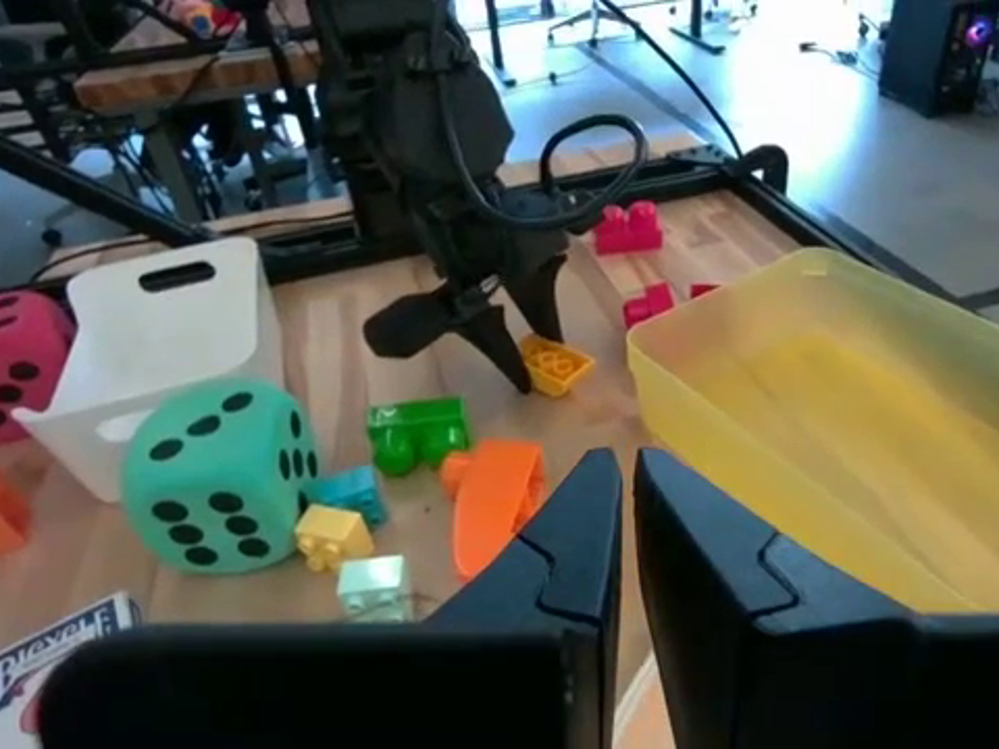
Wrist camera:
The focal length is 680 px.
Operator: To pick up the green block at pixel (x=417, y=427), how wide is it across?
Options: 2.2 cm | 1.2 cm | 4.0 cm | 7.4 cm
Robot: 4.0 cm
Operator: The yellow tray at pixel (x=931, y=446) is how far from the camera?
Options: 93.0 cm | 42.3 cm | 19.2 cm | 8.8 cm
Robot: 42.3 cm
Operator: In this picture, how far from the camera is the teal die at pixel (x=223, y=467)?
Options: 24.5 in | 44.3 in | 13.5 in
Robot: 13.5 in
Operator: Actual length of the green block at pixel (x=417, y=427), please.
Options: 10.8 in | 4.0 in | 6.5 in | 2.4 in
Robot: 2.4 in
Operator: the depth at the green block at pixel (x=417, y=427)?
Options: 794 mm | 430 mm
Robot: 430 mm
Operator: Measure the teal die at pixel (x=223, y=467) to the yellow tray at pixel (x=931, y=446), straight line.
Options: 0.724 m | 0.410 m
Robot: 0.410 m
